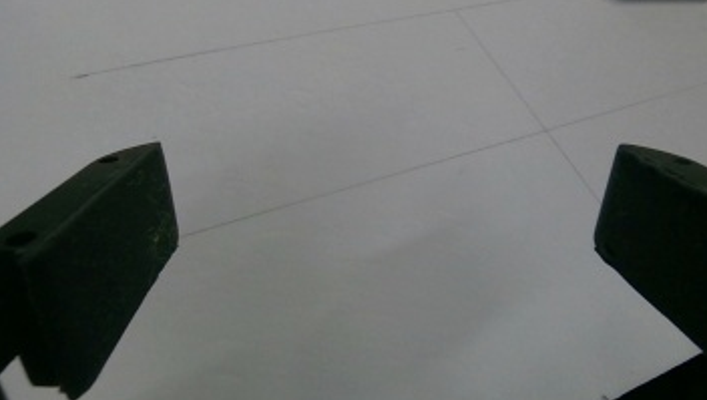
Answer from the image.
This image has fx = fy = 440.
Operator: Depth comparison between the spot at (464, 382) and the spot at (695, 216): which is farther?
Robot: the spot at (464, 382)
Operator: Which is closer to where the photo was taken from, the spot at (641, 336) or the spot at (603, 3)?
Robot: the spot at (641, 336)
Operator: What distance is there between the spot at (479, 224) and the spot at (641, 336), in mm?
Robot: 73 mm
Operator: How far back from the lens is the spot at (633, 298), in mm?
Robot: 170 mm
Operator: At what distance from the camera does the spot at (479, 143) appear, in mm?
Robot: 201 mm
